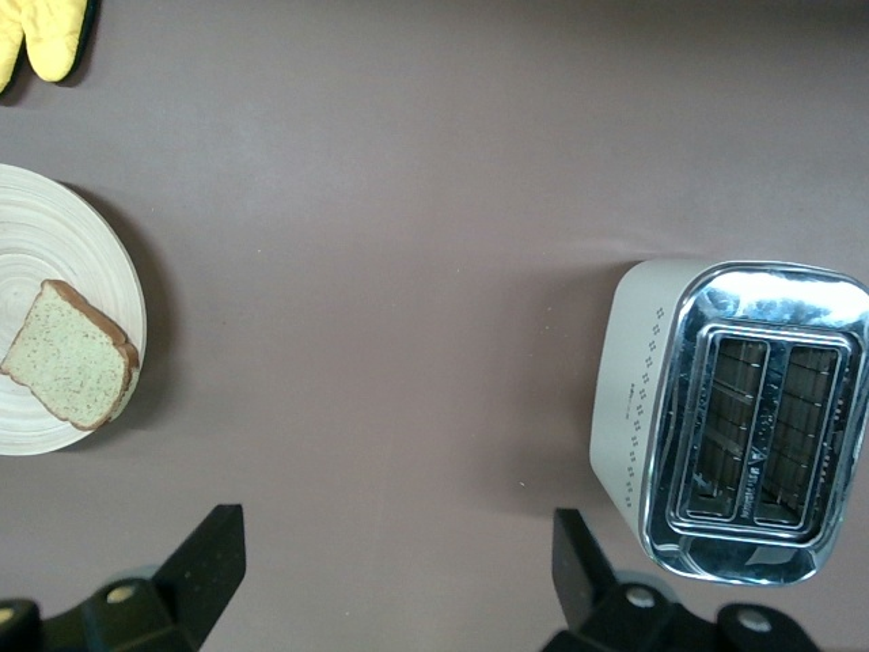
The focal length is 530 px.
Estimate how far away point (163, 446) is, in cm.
59.4
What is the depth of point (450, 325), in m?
0.564
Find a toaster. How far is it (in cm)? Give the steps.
Pixel: (728, 420)
Edge pixels: (711, 579), (746, 262)
Size in pixels = sqrt((746 - 711)^2 + (579 - 262)^2) = 319 px
Physical size ≈ 24.6 cm
Depth = focal length * physical size / size in pixels = 530 * 24.6 / 319 = 40.9 cm
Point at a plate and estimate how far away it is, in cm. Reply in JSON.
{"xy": [56, 237], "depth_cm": 54.5}
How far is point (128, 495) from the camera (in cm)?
60.3
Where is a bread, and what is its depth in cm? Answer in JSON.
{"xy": [71, 353], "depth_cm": 54.2}
